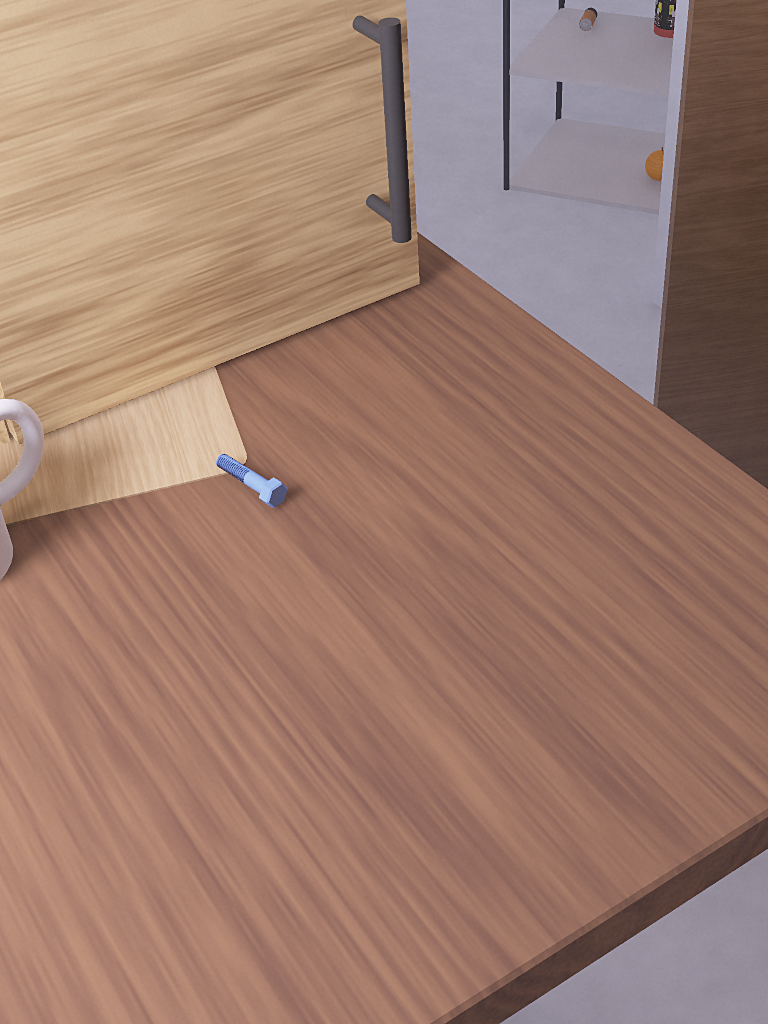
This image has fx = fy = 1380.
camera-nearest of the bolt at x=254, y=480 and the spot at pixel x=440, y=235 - the bolt at x=254, y=480
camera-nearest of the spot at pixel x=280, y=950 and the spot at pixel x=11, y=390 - the spot at pixel x=280, y=950
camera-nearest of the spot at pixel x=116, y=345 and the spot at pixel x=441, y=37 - the spot at pixel x=116, y=345
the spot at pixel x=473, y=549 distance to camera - 658 mm
